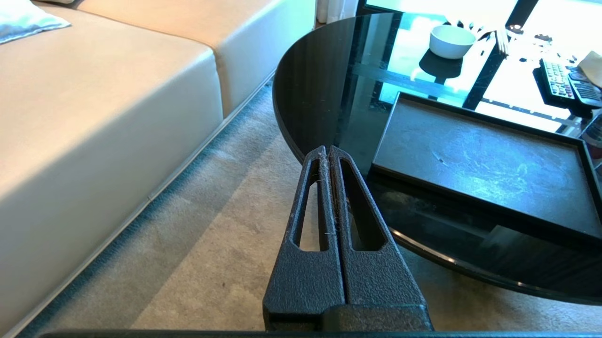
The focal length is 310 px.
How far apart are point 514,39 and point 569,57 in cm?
15.5

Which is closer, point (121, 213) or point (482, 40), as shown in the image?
point (121, 213)

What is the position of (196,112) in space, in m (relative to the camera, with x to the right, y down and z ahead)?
(-0.307, -0.188, 0.901)

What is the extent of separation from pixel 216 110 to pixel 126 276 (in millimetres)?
554

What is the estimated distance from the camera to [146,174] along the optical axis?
772mm

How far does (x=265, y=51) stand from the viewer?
3.866ft

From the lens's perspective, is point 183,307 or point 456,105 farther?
point 183,307

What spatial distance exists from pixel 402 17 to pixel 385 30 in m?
0.140

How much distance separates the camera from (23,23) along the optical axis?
0.792 meters

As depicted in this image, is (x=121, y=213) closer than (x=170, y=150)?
Yes

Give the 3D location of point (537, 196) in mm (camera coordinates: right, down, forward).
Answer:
(382, 32, 493)

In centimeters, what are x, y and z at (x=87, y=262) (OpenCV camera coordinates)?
(-48.4, 19.4, 69.3)

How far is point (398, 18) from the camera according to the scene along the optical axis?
99.7 centimetres

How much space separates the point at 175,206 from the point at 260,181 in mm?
287

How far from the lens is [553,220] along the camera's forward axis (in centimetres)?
46.4

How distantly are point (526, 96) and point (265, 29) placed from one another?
84.7 cm

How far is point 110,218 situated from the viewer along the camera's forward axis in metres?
0.705

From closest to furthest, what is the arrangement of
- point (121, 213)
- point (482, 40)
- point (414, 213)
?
point (414, 213), point (121, 213), point (482, 40)

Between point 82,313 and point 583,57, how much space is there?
1.482 meters

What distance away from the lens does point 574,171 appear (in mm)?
537

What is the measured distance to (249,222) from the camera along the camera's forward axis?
3.168 ft

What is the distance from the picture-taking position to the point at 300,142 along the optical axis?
0.552 m

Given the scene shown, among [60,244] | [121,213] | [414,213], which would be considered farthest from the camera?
[121,213]
